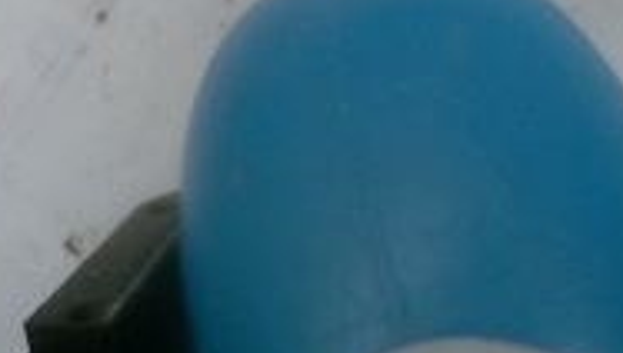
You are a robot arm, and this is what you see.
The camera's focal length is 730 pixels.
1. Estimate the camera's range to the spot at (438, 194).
Roughly 4.9 cm.
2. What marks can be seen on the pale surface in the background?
It has a few small dark brownish specks and some faint smudges.
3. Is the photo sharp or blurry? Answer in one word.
Blurry
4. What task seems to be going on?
Unclear from this view
